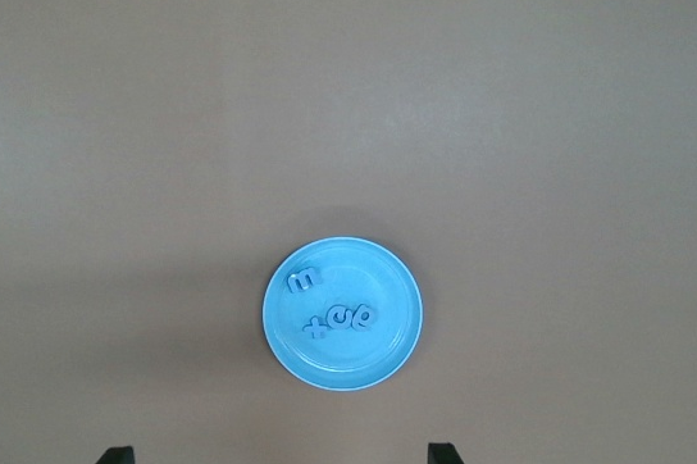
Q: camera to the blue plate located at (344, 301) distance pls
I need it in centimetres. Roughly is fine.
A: It's roughly 63 centimetres from the lens.
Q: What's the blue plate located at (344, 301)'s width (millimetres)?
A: Best guess: 197 millimetres.
